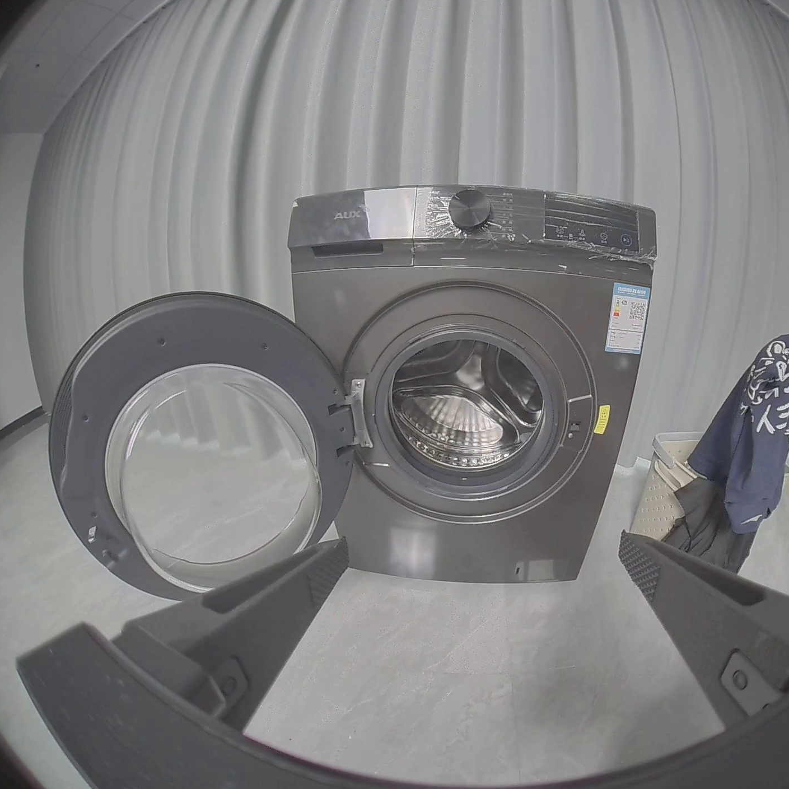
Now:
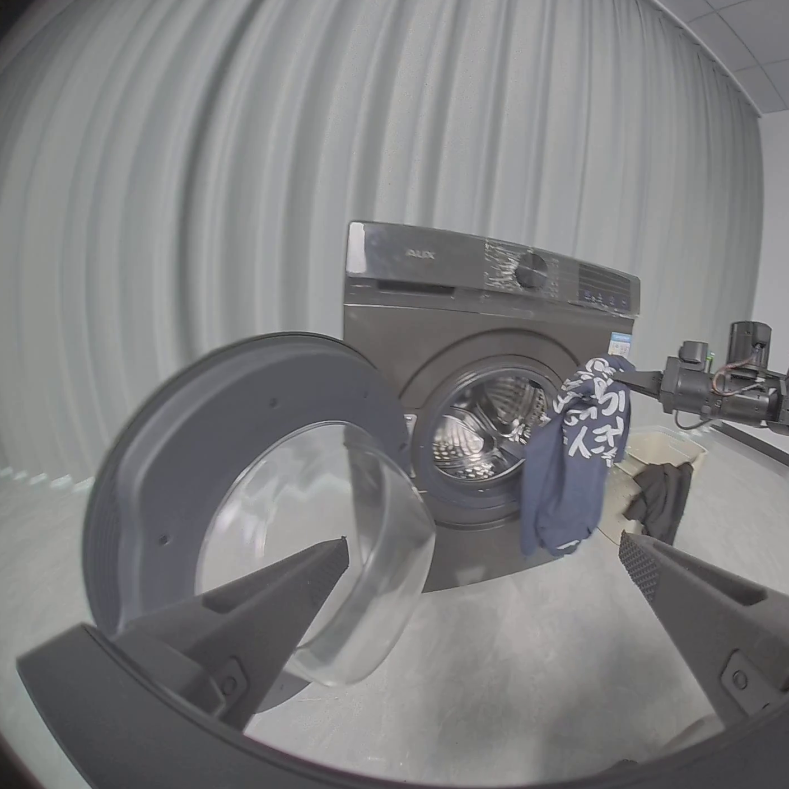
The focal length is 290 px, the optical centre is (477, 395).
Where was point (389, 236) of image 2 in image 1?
[321, 205]
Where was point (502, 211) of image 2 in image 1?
[528, 177]
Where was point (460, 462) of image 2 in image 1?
[467, 449]
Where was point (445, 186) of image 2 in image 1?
[467, 161]
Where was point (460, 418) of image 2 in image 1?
[474, 402]
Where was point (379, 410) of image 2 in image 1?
[286, 364]
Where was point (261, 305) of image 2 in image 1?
hidden
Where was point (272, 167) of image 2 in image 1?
[304, 171]
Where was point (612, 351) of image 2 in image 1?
[618, 309]
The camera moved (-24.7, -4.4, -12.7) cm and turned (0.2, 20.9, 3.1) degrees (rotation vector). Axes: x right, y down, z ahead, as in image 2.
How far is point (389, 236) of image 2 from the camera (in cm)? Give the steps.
Match in image 1: (321, 205)
Lens distortion: too large to triangulate
Depth ≈ 38.9 cm
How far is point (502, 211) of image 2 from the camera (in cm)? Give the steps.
Match in image 1: (528, 177)
Lens distortion: too large to triangulate
Depth ≈ 93.6 cm
